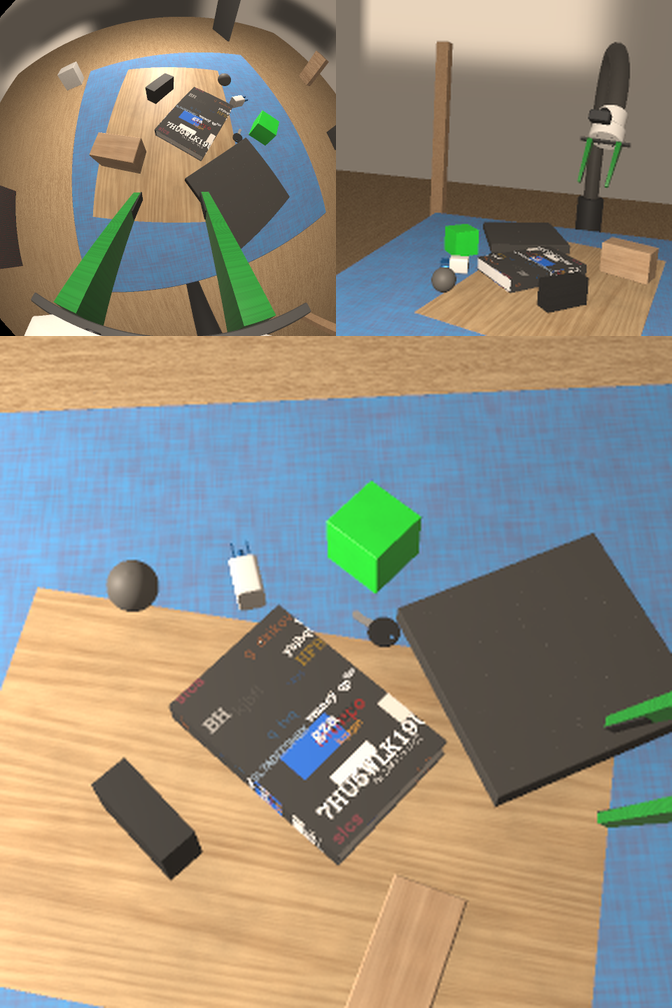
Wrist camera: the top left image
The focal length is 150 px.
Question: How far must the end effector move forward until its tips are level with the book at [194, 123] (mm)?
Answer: 217 mm.

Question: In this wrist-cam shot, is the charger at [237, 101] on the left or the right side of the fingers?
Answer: Right.

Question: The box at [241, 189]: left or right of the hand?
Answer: Right.

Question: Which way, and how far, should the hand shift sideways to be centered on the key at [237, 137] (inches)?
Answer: Right 6 in.

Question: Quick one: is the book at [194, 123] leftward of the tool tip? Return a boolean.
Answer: False

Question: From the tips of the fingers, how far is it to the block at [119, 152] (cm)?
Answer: 16 cm.

